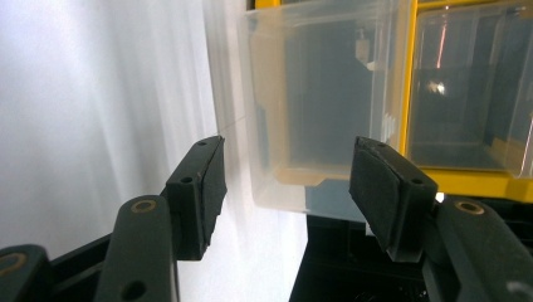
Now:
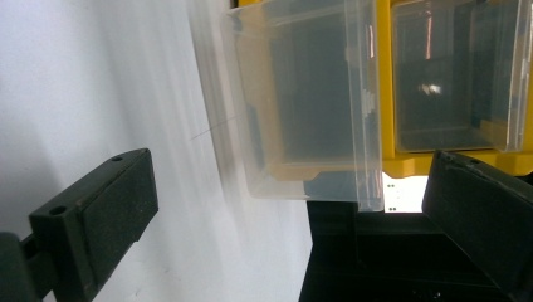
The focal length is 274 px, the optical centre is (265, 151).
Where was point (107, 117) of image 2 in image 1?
[113, 127]
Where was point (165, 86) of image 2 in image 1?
[175, 89]
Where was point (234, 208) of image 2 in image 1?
[236, 211]
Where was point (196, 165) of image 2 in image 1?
hidden
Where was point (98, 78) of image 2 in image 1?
[106, 85]
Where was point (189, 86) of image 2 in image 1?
[199, 88]
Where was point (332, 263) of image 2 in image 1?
[323, 255]
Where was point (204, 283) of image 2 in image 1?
[201, 289]
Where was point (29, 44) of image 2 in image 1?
[33, 52]
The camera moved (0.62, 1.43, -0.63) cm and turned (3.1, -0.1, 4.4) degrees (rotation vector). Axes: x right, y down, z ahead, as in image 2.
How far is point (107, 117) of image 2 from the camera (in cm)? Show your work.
Same point in image 1: (113, 127)
Lens distortion: small
Corrected for the turn = (113, 127) rotated by (-3.1, 0.1, -4.4) degrees = (113, 154)
Disparity in y = 154 - 117 = 37 px
Pixels from centre = 154 - 151 = 3 px
Depth = (focal length * move down - pixels from centre * move ahead) / disparity = (274 * 1.43 - 3 * (-0.63)) / 37 = (391.82 - (-1.89)) / 37 = 393.71 / 37 = 10.6 cm
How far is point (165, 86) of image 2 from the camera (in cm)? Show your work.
Same point in image 1: (175, 89)
Lens distortion: small
Corrected for the turn = (175, 89) rotated by (-3.1, 0.1, -4.4) degrees = (173, 111)
Disparity in y = 111 - 86 = 25 px
Pixels from centre = 111 - 151 = -40 px
Depth = (focal length * move down - pixels from centre * move ahead) / disparity = (274 * 1.43 - (-40) * (-0.63)) / 25 = (391.82 - 25.2) / 25 = 366.62 / 25 = 14.7 cm
